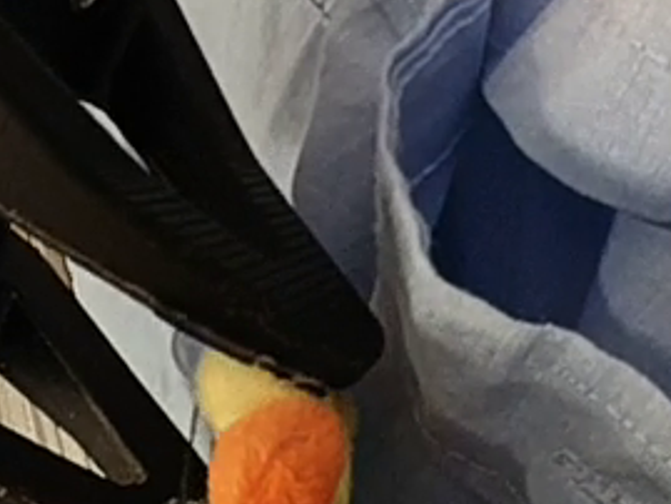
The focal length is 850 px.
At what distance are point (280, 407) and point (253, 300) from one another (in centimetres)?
1.1

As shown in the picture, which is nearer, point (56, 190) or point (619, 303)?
point (56, 190)

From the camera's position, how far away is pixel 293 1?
186mm

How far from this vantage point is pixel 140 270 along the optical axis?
0.083 m

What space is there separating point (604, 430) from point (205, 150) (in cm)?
6.0

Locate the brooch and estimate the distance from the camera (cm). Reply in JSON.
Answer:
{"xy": [275, 495], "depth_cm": 7.3}

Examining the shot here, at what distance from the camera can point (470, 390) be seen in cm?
8.6

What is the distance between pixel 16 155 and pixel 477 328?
4.9cm

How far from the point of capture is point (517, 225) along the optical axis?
0.123 m

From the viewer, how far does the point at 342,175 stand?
0.147 meters

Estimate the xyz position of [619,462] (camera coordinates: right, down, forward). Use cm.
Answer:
(2.8, 2.1, 7.9)

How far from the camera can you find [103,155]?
8.4 cm

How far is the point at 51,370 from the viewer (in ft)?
0.414

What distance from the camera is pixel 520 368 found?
0.080m

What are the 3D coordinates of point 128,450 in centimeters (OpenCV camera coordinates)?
(-2.8, 2.8, 11.4)

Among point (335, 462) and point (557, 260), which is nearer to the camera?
point (335, 462)

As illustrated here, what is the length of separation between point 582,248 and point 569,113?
0.80 inches
